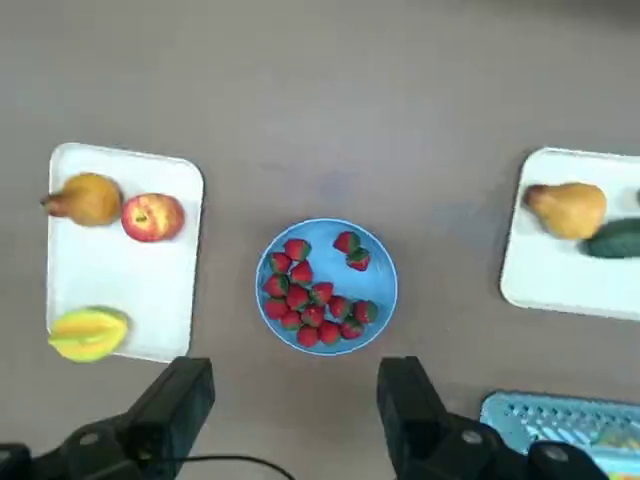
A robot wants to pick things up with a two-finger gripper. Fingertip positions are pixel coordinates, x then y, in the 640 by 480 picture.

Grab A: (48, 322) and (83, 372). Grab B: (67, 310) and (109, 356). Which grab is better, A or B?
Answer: B

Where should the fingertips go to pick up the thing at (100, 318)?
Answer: [[75, 304], [112, 355]]

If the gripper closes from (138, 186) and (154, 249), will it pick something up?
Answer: Yes

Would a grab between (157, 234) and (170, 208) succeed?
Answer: No

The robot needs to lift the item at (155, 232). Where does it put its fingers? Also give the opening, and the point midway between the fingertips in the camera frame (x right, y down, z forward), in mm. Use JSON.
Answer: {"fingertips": [[145, 186], [163, 247]], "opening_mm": 86, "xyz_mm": [-230, -36, 528]}

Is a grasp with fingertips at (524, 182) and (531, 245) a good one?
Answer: No

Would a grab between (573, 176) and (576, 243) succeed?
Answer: Yes

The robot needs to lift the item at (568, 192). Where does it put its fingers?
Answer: [[566, 177], [570, 243]]

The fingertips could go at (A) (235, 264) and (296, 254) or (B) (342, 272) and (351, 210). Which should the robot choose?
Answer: B

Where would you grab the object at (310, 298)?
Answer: [[254, 278], [315, 268]]

